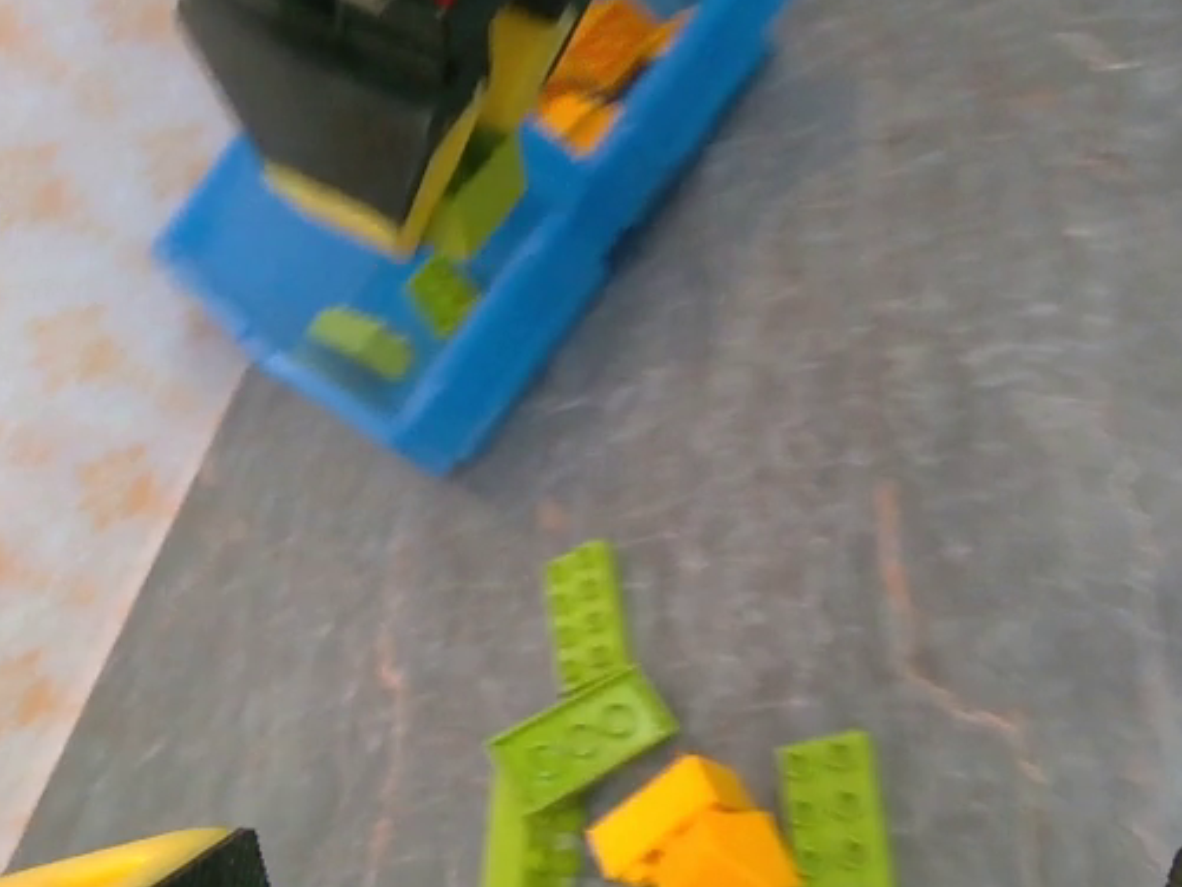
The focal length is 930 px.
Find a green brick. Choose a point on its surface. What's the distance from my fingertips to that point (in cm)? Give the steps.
Where the fingertips would meet: pixel (717, 874), depth: about 9.4 cm
Green brick: pixel (829, 786), depth: about 31.1 cm
Forward = object depth - fingertip depth = 31.1 - 9.4 = 21.7 cm
Right of the fingertips: about 4.0 cm
Down from the fingertips: about 5.1 cm
Distance = sqrt(forward^2 + right^2 + down^2) = sqrt(21.7^2 + 4.0^2 + 5.1^2) = 22.6 cm
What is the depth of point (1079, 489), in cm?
31.7
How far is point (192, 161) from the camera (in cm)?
62.8
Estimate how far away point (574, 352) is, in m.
0.480
